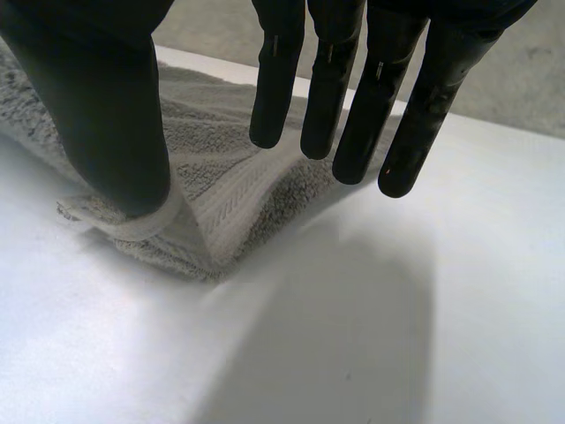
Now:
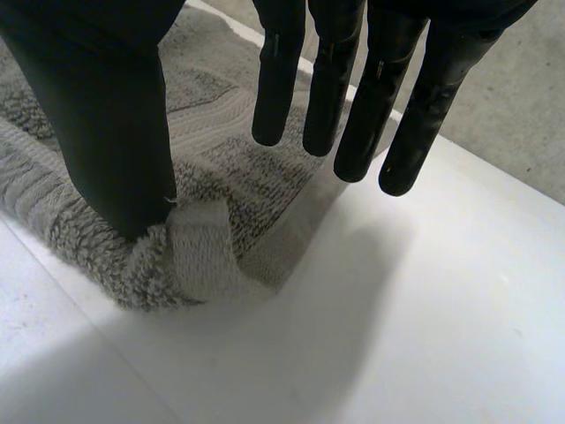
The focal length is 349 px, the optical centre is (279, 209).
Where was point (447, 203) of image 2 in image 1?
[443, 166]
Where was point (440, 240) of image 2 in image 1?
[452, 198]
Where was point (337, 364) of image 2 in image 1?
[426, 303]
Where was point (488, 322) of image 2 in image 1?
[508, 247]
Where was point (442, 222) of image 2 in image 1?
[447, 183]
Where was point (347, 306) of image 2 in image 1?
[414, 266]
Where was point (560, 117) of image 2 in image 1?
[507, 60]
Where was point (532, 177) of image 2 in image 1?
[499, 115]
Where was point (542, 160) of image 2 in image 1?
[503, 99]
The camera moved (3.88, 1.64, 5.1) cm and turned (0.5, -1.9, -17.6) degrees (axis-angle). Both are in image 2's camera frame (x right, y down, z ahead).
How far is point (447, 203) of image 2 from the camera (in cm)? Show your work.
Same point in image 1: (443, 166)
Lens distortion: small
Without the rotation = (443, 166) rotated by (-0.5, 1.9, 17.6) degrees = (462, 223)
Parallax in y = 223 - 203 = 20 px
Pixels from centre = 223 - 209 = 14 px
Depth = (focal length * move down - pixels from centre * move ahead) / parallax = (349 * 1.64 - 14 * 5.1) / 20 = (572.36 - 71.4) / 20 = 500.96 / 20 = 25.0 cm
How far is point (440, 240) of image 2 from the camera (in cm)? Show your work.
Same point in image 1: (452, 198)
Lens distortion: small
Without the rotation = (452, 198) rotated by (-0.5, 1.9, 17.6) degrees = (461, 256)
Parallax in x = 461 - 440 = 21 px
Pixels from centre = 461 - 279 = 182 px
Depth = (focal length * move right - pixels from centre * move ahead) / parallax = (349 * 3.88 - 182 * 5.1) / 21 = (1354.12 - 928.2) / 21 = 425.92 / 21 = 20.3 cm
